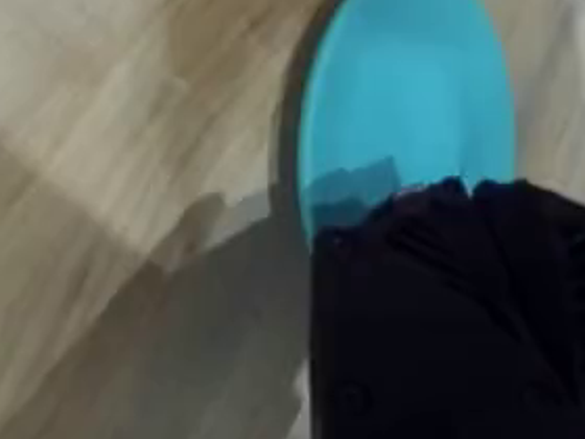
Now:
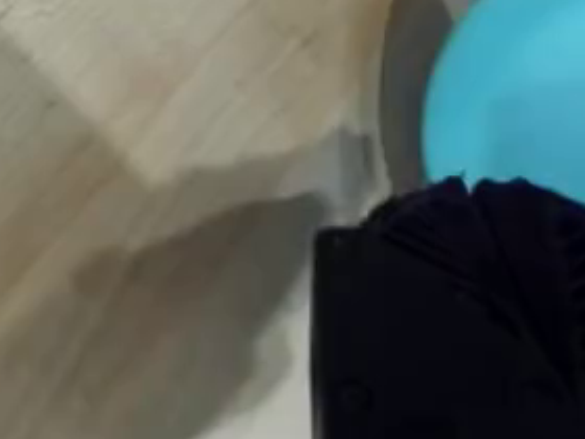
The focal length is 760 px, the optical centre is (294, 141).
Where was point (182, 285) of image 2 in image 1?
[136, 297]
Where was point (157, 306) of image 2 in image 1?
[108, 322]
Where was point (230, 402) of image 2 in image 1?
[205, 434]
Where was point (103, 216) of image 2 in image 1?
[33, 217]
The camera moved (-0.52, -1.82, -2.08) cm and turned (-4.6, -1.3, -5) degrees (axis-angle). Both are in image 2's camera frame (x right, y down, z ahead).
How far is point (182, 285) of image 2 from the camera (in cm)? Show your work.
Same point in image 1: (136, 297)
Lens distortion: small
With the camera's turn undone = (136, 297) rotated by (4.6, 1.3, 5) degrees = (146, 221)
Parallax in y = 221 − 285 = -64 px
Pixels from centre = 221 − 141 = 80 px
Depth = (focal length × move down − pixels from centre × move ahead) ÷ parallax = (760 × (-1.82) − 80 × (-2.08)) ÷ (-64) = (-1383.2 − (-166.4)) ÷ (-64) = -1216.8 ÷ (-64) = 19.0 cm
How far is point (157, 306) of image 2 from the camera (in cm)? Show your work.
Same point in image 1: (108, 322)
Lens distortion: small
With the camera's turn undone = (108, 322) rotated by (4.6, 1.3, 5) degrees = (117, 242)
Parallax in y = 242 − 306 = -64 px
Pixels from centre = 242 − 141 = 101 px
Depth = (focal length × move down − pixels from centre × move ahead) ÷ parallax = (760 × (-1.82) − 101 × (-2.08)) ÷ (-64) = (-1383.2 − (-210.08)) ÷ (-64) = -1173.12 ÷ (-64) = 18.3 cm
